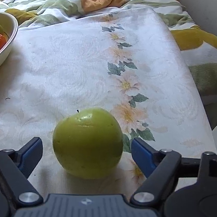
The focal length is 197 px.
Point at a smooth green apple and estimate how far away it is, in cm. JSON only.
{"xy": [87, 143], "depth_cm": 11.2}
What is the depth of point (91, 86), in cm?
21.5
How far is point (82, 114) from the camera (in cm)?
12.3
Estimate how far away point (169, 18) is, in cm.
65.9
